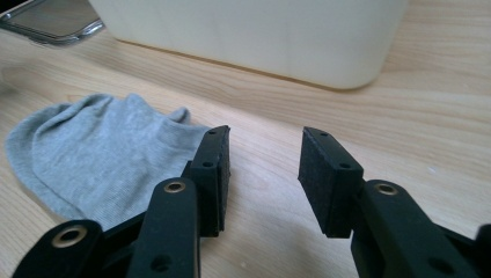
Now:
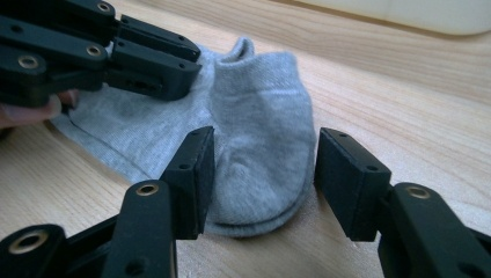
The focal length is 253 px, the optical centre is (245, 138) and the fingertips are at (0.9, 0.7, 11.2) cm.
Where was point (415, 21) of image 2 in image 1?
[310, 79]
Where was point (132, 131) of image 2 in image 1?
[78, 180]
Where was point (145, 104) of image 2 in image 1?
[95, 156]
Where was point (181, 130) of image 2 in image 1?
[116, 172]
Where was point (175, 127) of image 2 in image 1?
[113, 171]
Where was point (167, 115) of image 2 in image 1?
[108, 163]
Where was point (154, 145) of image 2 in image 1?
[94, 189]
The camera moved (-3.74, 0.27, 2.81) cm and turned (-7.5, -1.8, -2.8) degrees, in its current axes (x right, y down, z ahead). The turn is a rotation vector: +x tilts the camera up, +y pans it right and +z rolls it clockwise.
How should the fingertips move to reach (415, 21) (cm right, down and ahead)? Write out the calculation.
In image 1: (310, 79)
Lens distortion: small
Without the rotation = (310, 79) rotated by (7.5, 1.8, 2.8) degrees = (325, 46)
Shift in x = 325 - 415 = -90 px
Pixels from centre = 325 - 245 = 80 px
Depth = (focal length × move right - pixels from centre × move ahead) / shift = (253 × (-3.74) - 80 × 2.81) / (-90) = (-946.22 - 224.8) / (-90) = -1171.02 / (-90) = 13.0 cm
Right of the camera ≈ 8.9 cm
Down from the camera ≈ -6.1 cm
Offset = (right, down, depth) - fingertips = (8.9, -6.1, 13.0) - (0.9, 0.7, 11.2) = (8.0, -6.8, 1.8) cm
Between the fingers? no
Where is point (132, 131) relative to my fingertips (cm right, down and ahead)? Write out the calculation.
In image 1: (78, 180)
Lens distortion: small
Without the rotation = (78, 180) rotated by (7.5, 1.8, 2.8) degrees = (90, 138)
Shift in x = 90 - 132 = -42 px
Pixels from centre = 90 - 245 = -155 px
Depth = (focal length × move right - pixels from centre × move ahead) / shift = (253 × (-3.74) - (-155) × 2.81) / (-42) = (-946.22 - (-435.55)) / (-42) = -510.67 / (-42) = 12.2 cm
Right of the camera = (x - centre x) × depth / focal length = (132 - 245) × 12.2 / 253 = -5.4 cm
Down from the camera = (y - centre y) × depth / focal length = (131 - 138) × 12.2 / 253 = -0.3 cm
Offset = (right, down, depth) - fingertips = (-5.4, -0.3, 12.2) - (0.9, 0.7, 11.2) = (-6.3, -1.0, 1.0) cm
Between the fingers? no
